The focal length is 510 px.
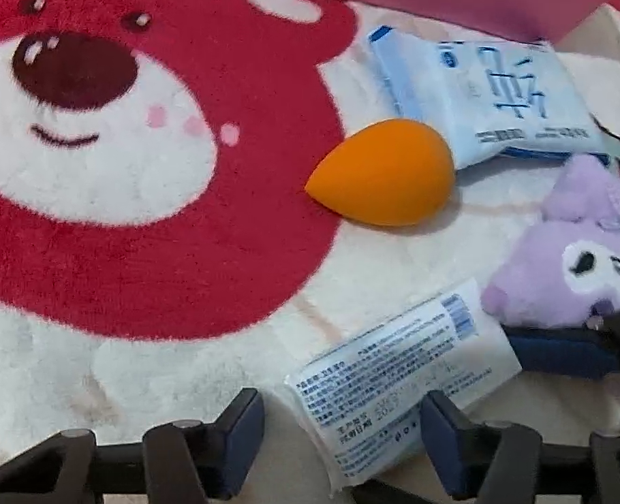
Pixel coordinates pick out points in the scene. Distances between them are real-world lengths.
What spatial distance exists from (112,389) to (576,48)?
0.32m

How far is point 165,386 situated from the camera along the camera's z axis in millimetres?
146

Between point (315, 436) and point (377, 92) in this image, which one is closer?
point (315, 436)

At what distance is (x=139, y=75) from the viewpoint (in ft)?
0.60

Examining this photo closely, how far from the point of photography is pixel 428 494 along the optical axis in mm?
153

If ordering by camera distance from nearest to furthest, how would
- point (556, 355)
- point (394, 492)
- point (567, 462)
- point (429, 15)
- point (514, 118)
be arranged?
point (567, 462) → point (394, 492) → point (556, 355) → point (514, 118) → point (429, 15)

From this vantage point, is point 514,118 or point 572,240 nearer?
point 572,240

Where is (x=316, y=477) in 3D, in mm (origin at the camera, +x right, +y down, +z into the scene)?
(1, 69, 145)

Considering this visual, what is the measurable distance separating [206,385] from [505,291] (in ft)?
0.34

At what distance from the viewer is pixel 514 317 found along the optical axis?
0.543 ft

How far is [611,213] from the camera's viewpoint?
192 millimetres

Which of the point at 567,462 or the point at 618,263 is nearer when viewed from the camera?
the point at 567,462

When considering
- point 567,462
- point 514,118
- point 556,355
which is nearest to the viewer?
point 567,462

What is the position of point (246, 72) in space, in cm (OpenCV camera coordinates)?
(-2.6, -7.4, 20.0)

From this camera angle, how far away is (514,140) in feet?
0.65

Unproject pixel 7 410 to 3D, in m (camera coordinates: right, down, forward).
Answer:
(-0.089, 0.045, 0.124)

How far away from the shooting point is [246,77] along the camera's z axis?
19.9 cm

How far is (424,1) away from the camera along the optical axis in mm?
237

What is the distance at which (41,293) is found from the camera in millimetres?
142

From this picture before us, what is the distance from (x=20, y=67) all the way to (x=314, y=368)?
16.1 cm

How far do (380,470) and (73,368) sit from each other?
0.10 metres

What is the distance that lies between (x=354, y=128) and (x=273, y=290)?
0.263 ft

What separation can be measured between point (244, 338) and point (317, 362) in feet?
0.09
